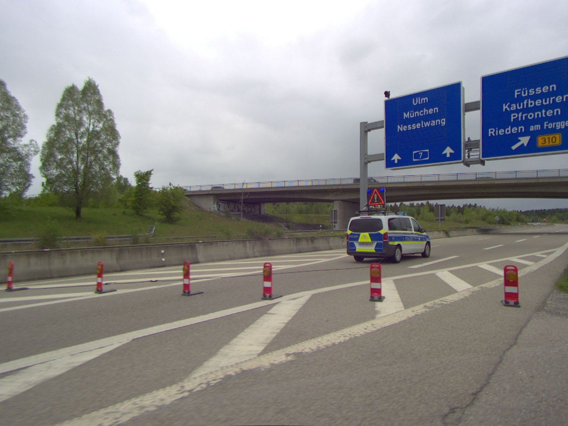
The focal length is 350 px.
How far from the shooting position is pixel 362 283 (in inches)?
359

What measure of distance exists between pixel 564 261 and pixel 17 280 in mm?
19231

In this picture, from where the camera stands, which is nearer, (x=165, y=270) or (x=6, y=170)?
(x=165, y=270)

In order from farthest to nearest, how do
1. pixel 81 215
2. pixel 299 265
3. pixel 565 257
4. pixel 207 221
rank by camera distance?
1. pixel 207 221
2. pixel 81 215
3. pixel 565 257
4. pixel 299 265

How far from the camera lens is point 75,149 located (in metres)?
33.6

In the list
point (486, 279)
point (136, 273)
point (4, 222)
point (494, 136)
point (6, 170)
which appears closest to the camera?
point (486, 279)

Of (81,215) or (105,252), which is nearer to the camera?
(105,252)

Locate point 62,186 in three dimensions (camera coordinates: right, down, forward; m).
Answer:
(-21.65, -2.52, 33.50)

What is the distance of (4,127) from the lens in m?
32.5

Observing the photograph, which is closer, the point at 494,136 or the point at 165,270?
the point at 165,270

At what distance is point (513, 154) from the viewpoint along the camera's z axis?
69.5 feet

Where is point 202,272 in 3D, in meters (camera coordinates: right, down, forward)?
(-2.70, 1.90, 11.50)

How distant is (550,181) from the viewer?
1971 inches

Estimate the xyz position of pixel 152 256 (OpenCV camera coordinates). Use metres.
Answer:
(-5.18, 1.63, 13.52)

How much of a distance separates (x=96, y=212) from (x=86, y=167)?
9706mm

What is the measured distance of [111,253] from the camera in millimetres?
12350

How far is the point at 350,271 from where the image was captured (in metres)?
11.6

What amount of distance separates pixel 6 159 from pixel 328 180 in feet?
144

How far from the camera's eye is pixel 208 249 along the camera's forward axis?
15.7 m

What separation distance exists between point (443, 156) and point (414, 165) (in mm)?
1959

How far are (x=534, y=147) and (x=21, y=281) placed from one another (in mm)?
24771

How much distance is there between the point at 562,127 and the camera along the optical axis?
19.7 m

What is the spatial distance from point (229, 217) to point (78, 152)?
3106 centimetres
